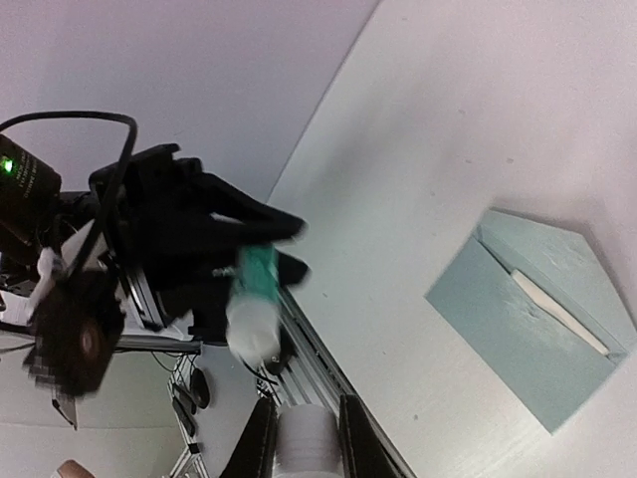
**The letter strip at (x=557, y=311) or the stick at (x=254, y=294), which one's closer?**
stick

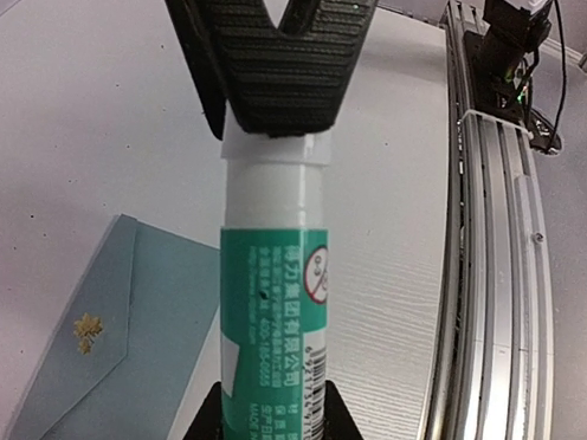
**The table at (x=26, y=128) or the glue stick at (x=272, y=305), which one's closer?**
glue stick

